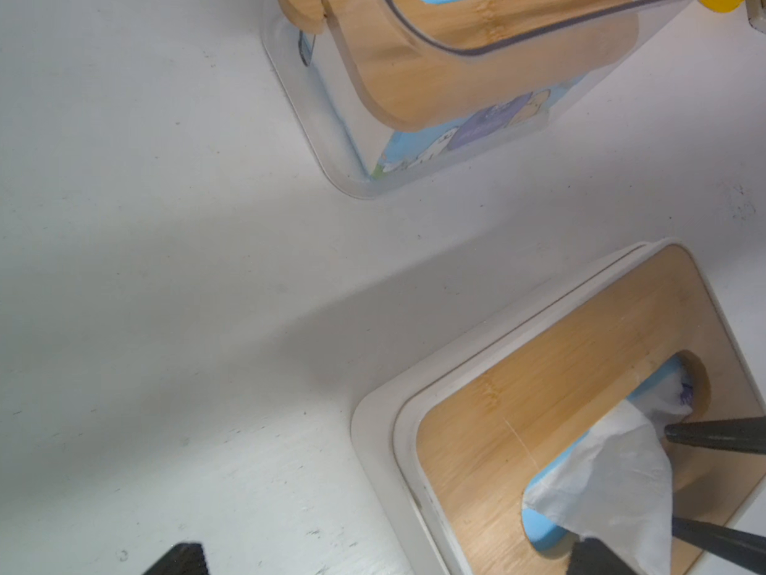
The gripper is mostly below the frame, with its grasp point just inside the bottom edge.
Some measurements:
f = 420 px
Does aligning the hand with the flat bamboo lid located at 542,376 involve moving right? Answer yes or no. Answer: Yes
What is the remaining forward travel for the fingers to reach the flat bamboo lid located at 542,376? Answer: 7.4 centimeters
